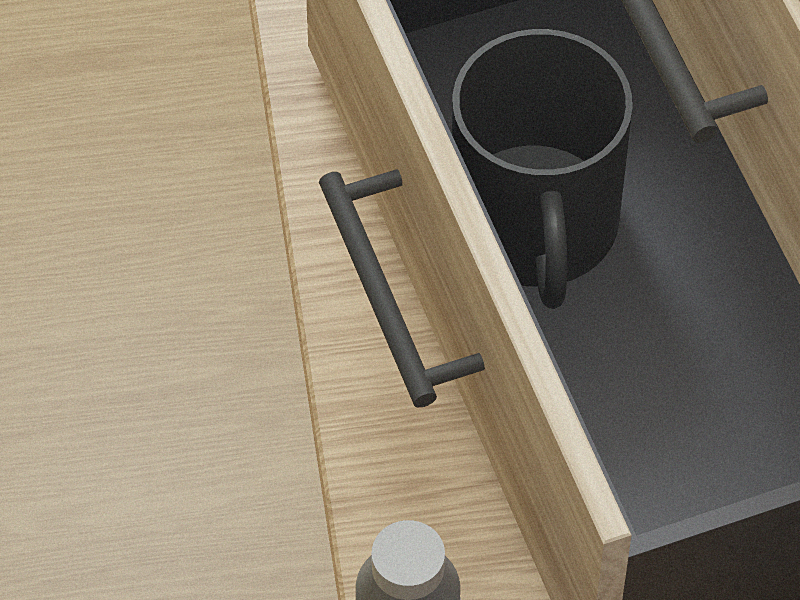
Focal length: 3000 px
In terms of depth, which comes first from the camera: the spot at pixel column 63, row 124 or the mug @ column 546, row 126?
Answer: the mug @ column 546, row 126
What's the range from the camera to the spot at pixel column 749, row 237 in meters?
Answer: roughly 1.4 m
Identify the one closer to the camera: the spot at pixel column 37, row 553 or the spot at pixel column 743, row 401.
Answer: the spot at pixel column 743, row 401
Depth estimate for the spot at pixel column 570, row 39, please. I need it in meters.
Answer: roughly 1.4 m
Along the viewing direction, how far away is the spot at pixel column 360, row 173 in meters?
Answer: roughly 1.5 m
